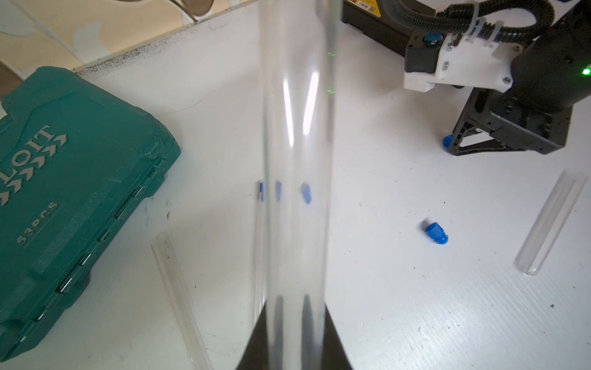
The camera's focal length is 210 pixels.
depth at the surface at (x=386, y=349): 20.9cm
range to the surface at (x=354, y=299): 22.3cm
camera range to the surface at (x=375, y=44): 35.1cm
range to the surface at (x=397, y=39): 33.1cm
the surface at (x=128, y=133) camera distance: 22.4cm
